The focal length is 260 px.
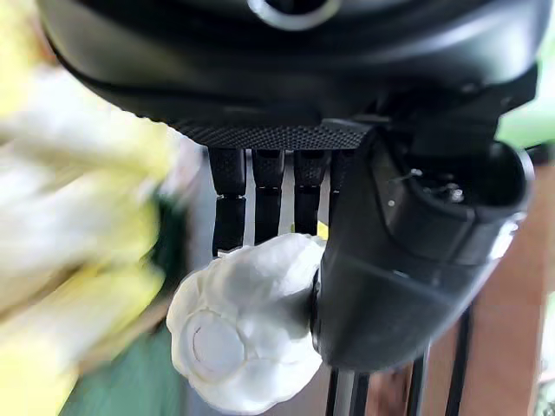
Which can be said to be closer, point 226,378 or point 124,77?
point 124,77

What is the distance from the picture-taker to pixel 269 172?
6.21 inches

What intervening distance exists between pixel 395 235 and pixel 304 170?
99 mm

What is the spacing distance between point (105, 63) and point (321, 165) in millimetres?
102

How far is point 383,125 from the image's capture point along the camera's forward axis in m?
0.053

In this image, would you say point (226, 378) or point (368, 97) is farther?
point (226, 378)

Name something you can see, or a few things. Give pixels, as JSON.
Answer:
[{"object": "white butt", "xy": [242, 334]}]

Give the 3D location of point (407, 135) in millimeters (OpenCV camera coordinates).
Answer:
(21, -15, 49)

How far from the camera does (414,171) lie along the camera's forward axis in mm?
47

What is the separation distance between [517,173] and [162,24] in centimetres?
6.4

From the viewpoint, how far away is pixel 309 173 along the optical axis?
0.143 meters

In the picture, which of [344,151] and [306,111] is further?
[344,151]

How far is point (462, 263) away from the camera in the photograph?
48 millimetres

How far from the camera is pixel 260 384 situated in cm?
9.1

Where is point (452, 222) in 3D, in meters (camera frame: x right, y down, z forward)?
(0.026, 0.001, 0.043)

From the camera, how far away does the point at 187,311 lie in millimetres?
99

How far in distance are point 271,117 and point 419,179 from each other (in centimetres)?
3.3

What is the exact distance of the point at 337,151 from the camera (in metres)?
0.121
